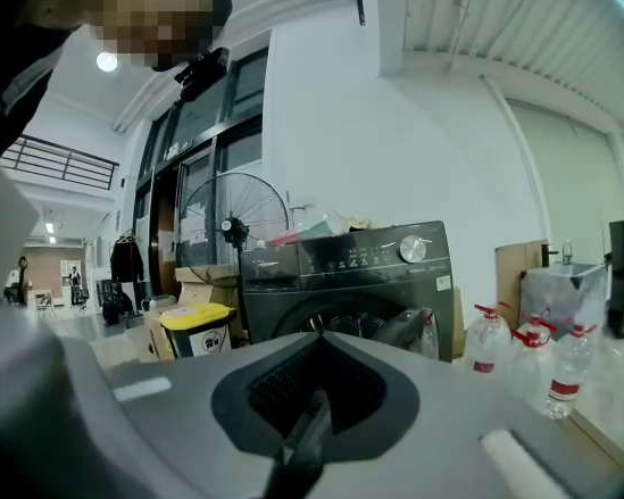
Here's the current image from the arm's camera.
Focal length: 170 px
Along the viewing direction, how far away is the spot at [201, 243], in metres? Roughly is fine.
1.98 m
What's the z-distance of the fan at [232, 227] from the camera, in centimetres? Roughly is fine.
110 cm
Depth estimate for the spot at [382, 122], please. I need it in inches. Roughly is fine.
44 in
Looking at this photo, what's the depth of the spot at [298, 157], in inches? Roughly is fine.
51 in
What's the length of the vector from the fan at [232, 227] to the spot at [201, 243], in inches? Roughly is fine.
48 in
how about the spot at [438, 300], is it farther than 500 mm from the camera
No
